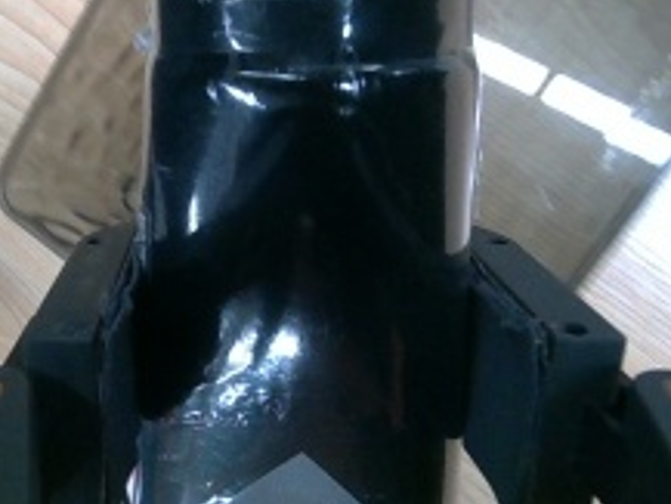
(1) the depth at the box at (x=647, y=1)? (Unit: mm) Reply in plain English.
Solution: The range from the camera to the box at (x=647, y=1) is 231 millimetres.
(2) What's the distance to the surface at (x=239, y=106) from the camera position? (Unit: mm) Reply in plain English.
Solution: In this image, the depth of the surface at (x=239, y=106) is roughly 74 millimetres.
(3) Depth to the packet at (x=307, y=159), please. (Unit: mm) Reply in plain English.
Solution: The picture puts the packet at (x=307, y=159) at a depth of 75 millimetres.
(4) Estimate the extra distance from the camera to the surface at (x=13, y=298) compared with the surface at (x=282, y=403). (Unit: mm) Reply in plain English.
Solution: The depth of the surface at (x=13, y=298) exceeds that of the surface at (x=282, y=403) by 209 millimetres.
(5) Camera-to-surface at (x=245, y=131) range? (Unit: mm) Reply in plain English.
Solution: The estimated depth of the surface at (x=245, y=131) from the camera is 74 millimetres.
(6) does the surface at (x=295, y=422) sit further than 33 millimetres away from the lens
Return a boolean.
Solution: true
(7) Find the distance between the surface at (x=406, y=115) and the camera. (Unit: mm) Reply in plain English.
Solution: From where the picture was taken, the surface at (x=406, y=115) is about 76 millimetres away.
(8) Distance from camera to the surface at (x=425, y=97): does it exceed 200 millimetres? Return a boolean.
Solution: false
